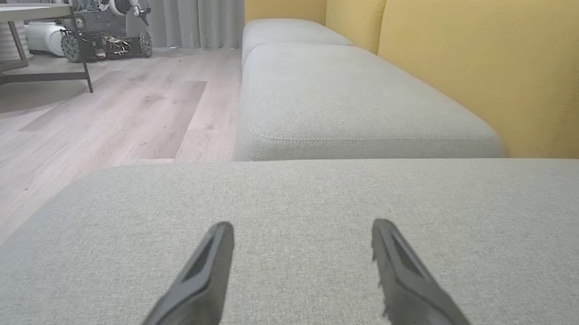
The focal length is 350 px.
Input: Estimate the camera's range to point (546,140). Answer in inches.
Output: Approximately 27.5 inches.
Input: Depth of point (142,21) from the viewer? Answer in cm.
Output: Somewhere near 315.6 centimeters.
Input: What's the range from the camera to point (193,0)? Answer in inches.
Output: I'd say 138.9 inches.
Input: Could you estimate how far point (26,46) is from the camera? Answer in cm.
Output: Roughly 291.0 centimeters.
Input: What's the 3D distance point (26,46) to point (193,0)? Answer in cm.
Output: Roughly 147.9 centimeters in a straight line.
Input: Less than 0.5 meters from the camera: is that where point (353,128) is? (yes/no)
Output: no
